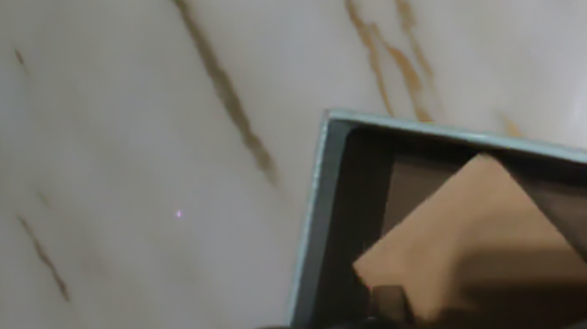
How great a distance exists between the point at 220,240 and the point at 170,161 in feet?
0.115

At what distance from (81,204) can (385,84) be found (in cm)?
12.5

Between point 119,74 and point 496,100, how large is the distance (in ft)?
0.467

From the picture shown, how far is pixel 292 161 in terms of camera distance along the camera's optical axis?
0.277 meters

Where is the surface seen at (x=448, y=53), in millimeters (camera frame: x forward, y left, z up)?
(260, -53, 38)

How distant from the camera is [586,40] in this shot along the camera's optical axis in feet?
0.800

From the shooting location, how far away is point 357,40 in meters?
0.271

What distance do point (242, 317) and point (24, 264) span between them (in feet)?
0.297

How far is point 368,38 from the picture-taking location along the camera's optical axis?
269 millimetres

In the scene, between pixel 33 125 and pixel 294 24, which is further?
pixel 33 125

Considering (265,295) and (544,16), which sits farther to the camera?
(265,295)

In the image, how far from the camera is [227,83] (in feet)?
0.942

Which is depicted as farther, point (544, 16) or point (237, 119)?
point (237, 119)

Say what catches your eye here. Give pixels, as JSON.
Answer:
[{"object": "light-tan wooden block", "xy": [484, 254]}]

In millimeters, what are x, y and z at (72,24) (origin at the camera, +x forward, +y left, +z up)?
(309, 84, 54)

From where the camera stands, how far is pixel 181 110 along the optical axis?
293 mm

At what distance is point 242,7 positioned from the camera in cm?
28.6

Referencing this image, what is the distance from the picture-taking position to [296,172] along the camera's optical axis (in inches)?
10.90
